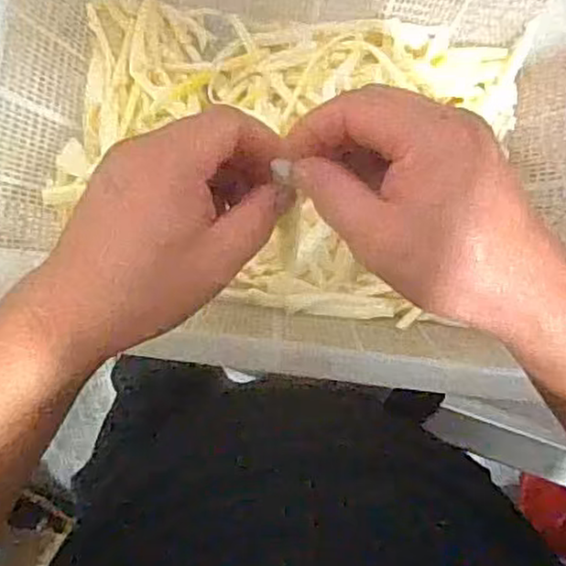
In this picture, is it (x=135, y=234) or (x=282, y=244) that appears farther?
(x=282, y=244)

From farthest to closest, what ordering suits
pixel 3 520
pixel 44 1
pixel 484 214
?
pixel 44 1 → pixel 3 520 → pixel 484 214

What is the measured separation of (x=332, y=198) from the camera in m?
0.305

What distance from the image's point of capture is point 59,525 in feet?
1.209

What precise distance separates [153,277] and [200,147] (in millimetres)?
61

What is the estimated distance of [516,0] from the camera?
0.492 m

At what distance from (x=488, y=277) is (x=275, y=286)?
0.249 metres

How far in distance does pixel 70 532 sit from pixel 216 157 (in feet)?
0.697

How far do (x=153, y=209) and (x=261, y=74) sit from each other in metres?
0.290

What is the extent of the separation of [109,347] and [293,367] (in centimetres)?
15.2

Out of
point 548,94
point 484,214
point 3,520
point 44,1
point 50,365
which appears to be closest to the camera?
point 484,214

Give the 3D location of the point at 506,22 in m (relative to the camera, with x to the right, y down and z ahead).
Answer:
(0.171, -0.199, 0.517)

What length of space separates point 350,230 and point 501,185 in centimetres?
6.6

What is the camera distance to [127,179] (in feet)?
0.973

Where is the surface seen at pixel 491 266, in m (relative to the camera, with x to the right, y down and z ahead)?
(0.086, -0.007, 0.283)

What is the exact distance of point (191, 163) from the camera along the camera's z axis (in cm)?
30.3

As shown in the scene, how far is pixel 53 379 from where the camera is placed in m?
0.309

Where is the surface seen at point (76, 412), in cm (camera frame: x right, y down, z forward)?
(-11.1, 6.9, 38.0)

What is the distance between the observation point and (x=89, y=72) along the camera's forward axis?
1.735ft

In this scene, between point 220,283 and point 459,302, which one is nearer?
point 459,302

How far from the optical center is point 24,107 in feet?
1.554

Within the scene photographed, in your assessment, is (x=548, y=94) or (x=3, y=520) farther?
(x=548, y=94)

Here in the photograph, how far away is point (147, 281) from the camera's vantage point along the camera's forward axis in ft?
0.994
